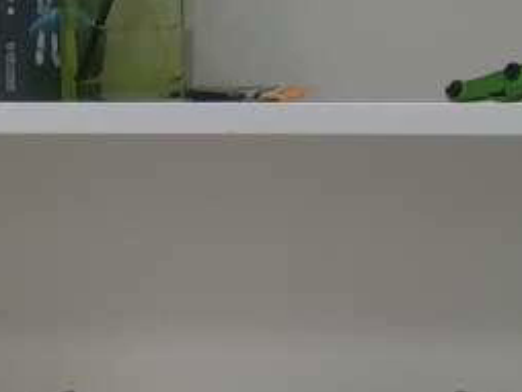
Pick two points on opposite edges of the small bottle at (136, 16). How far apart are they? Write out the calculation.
True size ≈ 9.1 cm
Edge pixels: (63, 19), (190, 14)
Size in pixels = sqrt((190 - 63)^2 + (19 - 14)^2) = 127 px
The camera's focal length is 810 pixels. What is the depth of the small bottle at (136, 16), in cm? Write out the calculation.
Distance from the camera = focal length * true size / size in pixels = 810 * 9.1 / 127 = 58.0 cm
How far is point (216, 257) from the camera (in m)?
0.727
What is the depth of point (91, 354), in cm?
74.6
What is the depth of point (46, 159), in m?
0.723
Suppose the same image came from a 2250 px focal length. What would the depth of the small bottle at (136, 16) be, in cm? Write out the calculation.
Distance from the camera = focal length * true size / size in pixels = 2250 * 9.1 / 127 = 161.2 cm
